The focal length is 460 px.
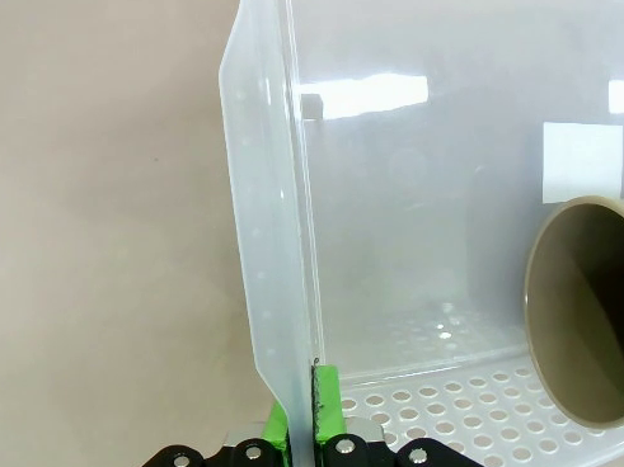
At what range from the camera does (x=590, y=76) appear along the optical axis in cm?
18.0

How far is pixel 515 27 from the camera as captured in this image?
0.175 meters

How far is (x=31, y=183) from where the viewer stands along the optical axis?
0.626 ft

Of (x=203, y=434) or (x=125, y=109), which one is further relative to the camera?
(x=203, y=434)

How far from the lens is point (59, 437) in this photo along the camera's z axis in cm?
22.3

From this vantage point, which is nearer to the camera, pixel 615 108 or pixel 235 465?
pixel 235 465

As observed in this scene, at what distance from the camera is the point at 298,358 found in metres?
0.110

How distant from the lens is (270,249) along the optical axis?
0.101 m

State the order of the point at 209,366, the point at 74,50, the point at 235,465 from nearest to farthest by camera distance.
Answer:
1. the point at 235,465
2. the point at 74,50
3. the point at 209,366

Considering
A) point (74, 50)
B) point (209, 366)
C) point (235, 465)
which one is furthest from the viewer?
point (209, 366)

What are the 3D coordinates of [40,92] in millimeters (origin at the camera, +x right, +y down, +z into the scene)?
(-125, -68, 181)

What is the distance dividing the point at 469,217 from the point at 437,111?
0.160 ft

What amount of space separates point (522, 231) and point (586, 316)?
0.052m

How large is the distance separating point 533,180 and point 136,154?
17.8cm

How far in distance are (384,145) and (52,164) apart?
0.150m

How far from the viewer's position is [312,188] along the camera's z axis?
0.615 ft

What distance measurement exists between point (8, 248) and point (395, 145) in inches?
7.59

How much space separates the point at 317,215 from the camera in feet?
0.626

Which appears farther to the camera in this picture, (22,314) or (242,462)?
(22,314)

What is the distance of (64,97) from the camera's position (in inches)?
7.18

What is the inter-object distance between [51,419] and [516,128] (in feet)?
0.942

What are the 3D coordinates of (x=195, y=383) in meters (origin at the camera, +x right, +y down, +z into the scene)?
(-0.058, 0.075, 0.215)

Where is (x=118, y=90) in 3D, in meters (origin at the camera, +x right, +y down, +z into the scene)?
(-0.084, -0.063, 0.183)
